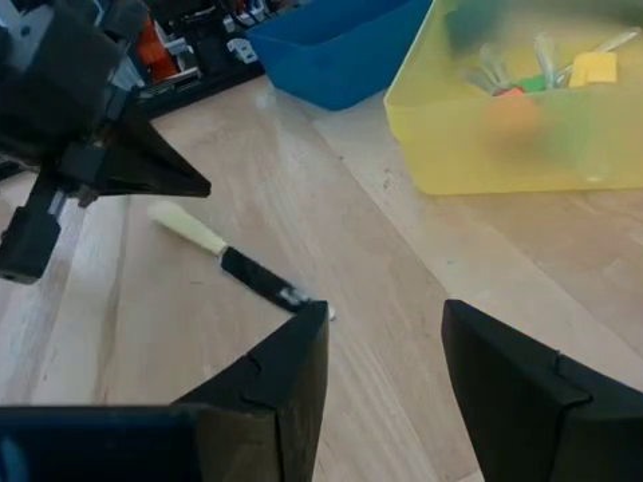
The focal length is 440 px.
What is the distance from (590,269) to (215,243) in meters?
0.24

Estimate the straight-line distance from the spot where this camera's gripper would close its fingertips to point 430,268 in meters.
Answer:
0.14

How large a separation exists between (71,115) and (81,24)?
42 mm

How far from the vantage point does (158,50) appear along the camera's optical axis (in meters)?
2.38

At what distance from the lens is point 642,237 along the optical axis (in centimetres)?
21.1

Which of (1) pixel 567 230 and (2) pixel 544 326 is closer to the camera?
(2) pixel 544 326

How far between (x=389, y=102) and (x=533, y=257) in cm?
12.3

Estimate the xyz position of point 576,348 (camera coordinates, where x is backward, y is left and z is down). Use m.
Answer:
(-0.179, -0.110, 0.046)

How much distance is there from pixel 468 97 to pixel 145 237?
0.30 meters

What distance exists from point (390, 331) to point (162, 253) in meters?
0.20

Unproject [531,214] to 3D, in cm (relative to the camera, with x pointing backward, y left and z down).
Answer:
(-24.7, -12.3, -1.5)

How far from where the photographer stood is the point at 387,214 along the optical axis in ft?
0.94

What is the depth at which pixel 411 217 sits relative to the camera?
0.28 metres

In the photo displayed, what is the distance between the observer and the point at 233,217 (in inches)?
13.39

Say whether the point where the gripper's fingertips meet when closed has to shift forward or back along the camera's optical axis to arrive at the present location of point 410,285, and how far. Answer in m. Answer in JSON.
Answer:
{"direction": "forward", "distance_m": 0.125}

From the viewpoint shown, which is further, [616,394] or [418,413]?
[418,413]

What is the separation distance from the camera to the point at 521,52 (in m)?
0.40

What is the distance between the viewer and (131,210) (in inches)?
15.83

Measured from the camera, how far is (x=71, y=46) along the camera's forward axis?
20.4 cm

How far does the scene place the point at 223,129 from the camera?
48.9cm

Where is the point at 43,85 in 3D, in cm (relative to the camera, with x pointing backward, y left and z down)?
(-20.1, 12.6, -7.1)

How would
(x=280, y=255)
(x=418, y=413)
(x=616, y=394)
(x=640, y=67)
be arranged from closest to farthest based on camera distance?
(x=616, y=394), (x=418, y=413), (x=280, y=255), (x=640, y=67)

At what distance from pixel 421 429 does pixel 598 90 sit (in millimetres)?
178

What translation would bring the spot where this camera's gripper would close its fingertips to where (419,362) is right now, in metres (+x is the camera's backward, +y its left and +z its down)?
(-0.089, -0.030, 0.037)

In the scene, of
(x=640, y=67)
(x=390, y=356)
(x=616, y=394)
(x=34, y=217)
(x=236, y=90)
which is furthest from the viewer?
(x=236, y=90)

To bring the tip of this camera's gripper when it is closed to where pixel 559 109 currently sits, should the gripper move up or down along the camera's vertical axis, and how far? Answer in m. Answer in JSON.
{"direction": "up", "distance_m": 0.087}
